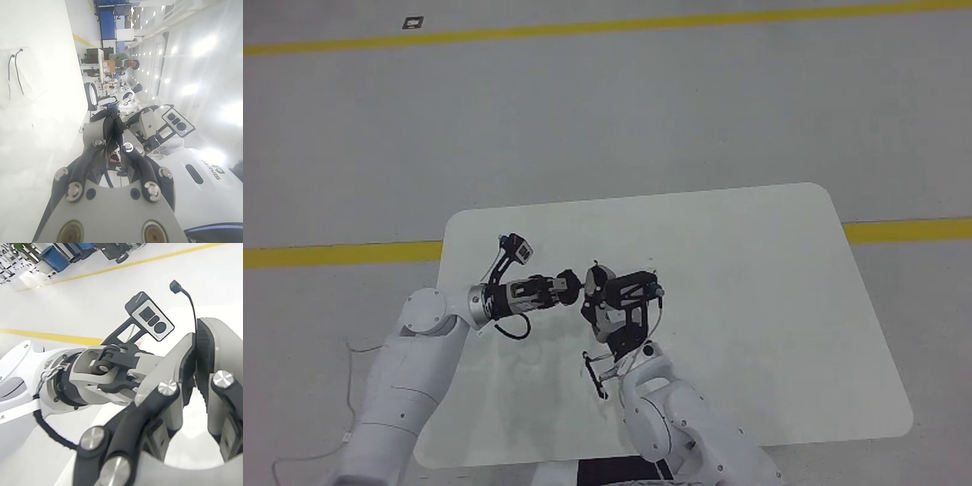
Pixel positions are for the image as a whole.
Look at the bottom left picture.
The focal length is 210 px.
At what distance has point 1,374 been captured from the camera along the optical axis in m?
0.319

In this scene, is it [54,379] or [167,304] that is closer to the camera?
[54,379]

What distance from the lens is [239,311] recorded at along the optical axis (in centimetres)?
43.0

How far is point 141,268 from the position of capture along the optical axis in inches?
109.88

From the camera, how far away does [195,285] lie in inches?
70.51

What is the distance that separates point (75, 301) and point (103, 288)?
0.559 m

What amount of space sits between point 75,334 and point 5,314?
3.213 meters

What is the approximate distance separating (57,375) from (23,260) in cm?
680.7

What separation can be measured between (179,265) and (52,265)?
4003 millimetres

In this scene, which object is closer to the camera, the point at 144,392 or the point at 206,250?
the point at 144,392

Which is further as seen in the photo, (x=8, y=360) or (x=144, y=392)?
(x=8, y=360)

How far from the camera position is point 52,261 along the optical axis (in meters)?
5.249

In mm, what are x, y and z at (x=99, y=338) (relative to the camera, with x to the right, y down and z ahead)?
(-209, -292, 2348)

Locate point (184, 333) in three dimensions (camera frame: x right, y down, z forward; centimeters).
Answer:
(16.2, -8.2, 51.9)

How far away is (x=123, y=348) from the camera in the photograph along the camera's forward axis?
20.9 centimetres

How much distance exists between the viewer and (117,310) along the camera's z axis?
8.156ft

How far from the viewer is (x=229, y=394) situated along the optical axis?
0.245 ft
